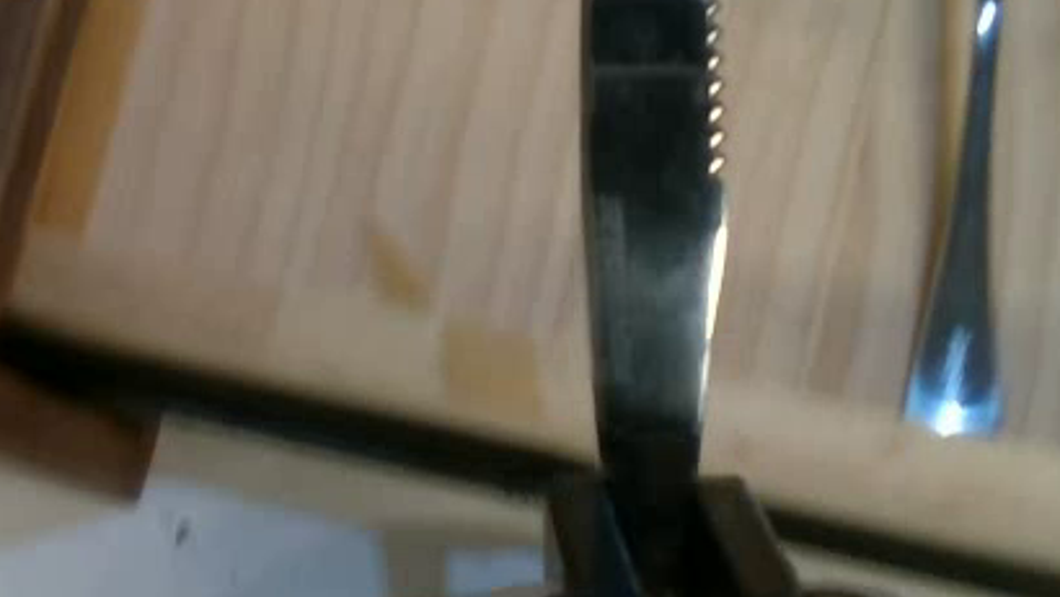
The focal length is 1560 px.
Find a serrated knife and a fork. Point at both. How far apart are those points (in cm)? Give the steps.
Serrated knife: pixel (652, 169), depth ≈ 16.3 cm
Fork: pixel (981, 65), depth ≈ 38.3 cm
Offset across the image ≈ 12.7 cm
Depth offset = 38.3 - 16.3 = 22.0 cm
Total distance = sqrt(offset across the image^2 + depth offset^2) = sqrt(12.7^2 + 22.0^2) = 25.4 cm
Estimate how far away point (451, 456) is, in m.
0.326
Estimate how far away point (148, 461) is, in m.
0.414
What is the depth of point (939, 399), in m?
0.373
